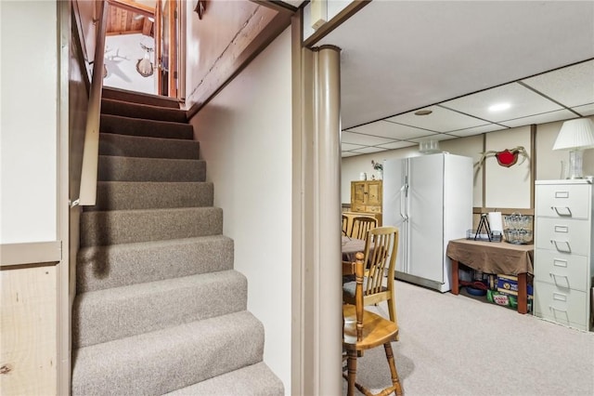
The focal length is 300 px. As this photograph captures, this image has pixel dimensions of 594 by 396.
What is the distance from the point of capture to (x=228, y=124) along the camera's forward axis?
7.22ft

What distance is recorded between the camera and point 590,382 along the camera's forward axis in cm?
205

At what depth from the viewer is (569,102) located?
2.62 m

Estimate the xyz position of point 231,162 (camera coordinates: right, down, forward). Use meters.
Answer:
(-0.47, -0.25, 2.14)

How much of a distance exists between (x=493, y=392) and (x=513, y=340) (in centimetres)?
93

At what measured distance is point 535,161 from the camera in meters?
3.58

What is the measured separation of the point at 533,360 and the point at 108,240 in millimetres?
3161

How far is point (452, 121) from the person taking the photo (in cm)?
326

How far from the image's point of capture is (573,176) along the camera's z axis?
3.04m

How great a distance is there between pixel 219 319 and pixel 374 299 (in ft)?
3.60

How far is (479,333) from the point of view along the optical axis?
2.73m

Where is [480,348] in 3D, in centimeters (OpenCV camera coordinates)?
(150, 122, 246)

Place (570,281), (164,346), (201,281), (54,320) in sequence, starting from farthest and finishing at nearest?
(570,281)
(201,281)
(164,346)
(54,320)

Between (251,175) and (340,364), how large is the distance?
1106mm

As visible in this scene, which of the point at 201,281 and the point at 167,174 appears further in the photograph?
the point at 167,174

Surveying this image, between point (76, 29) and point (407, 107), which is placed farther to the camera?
point (407, 107)

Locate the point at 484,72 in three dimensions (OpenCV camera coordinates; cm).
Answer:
(106, -71, 169)

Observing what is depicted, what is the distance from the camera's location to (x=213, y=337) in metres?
1.53

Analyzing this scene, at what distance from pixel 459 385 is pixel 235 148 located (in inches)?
85.6

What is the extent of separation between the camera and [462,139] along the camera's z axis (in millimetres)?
4293

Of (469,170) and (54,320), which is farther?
(469,170)

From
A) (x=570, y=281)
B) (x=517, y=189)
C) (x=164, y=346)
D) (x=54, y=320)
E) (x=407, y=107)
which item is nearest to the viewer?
(x=54, y=320)

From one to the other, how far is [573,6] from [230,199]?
6.33 ft
